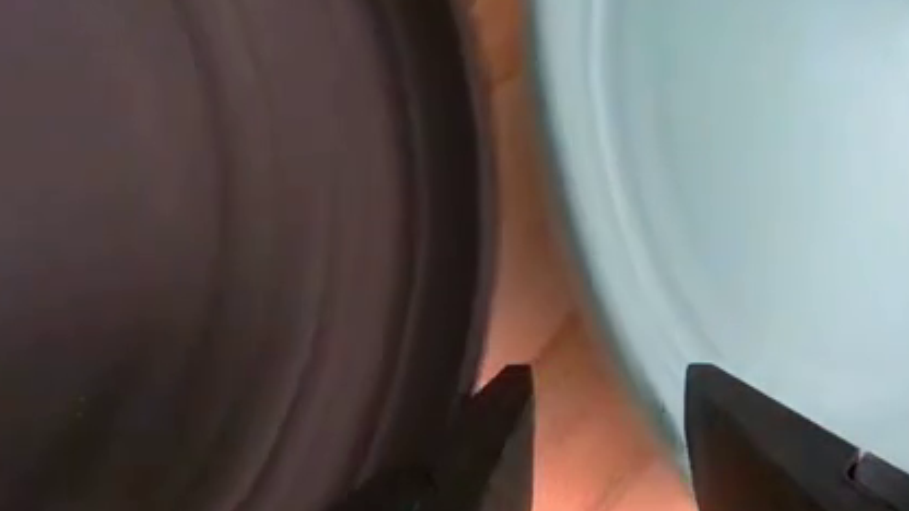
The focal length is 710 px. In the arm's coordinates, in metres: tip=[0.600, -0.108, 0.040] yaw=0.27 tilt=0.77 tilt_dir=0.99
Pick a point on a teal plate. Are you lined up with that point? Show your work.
Teal plate: pixel (864, 158)
Spot straight below the gripper: (498, 380)
Gap right in the picture: about 0.093 m
Gap up in the picture: about 0.055 m
Picture right, in the arm's axes = (cos(yaw), sin(yaw)) = (cos(0.27), sin(0.27)) = (0.964, 0.267)
Picture up, in the arm's axes = (-sin(yaw), cos(yaw)) = (-0.267, 0.964)
Move = gap right * picture right + gap up * picture up = 0.093 * (0.964, 0.267) + 0.055 * (-0.267, 0.964) = (0.075, 0.078) m
Target = tip + move = (0.600, -0.108) + (0.075, 0.078) = (0.675, -0.030) m
Distance to move = sqrt(0.075^2 + 0.078^2) = 0.108 m
Lined up (within 0.02 m)? 0.108 >= 0.02, so no
